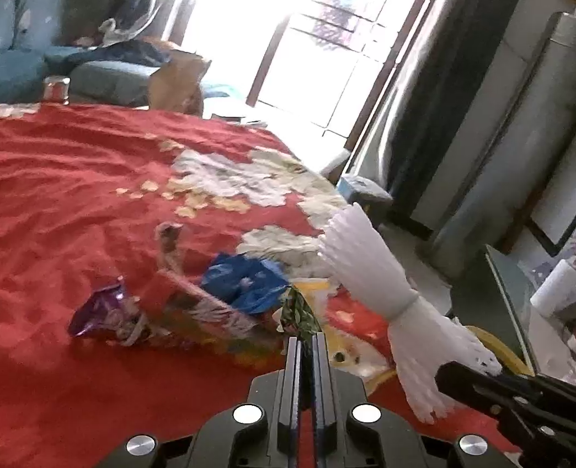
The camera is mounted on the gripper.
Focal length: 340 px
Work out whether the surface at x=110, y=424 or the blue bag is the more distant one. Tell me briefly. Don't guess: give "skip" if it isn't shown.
Probably the blue bag.
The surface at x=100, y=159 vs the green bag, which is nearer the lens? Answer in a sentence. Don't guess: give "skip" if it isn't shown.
skip
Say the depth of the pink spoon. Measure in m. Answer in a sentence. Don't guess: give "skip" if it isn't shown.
skip
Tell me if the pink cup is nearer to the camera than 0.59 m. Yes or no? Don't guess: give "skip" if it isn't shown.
skip
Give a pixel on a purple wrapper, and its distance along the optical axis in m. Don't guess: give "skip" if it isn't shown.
x=104, y=311, 0.184 m
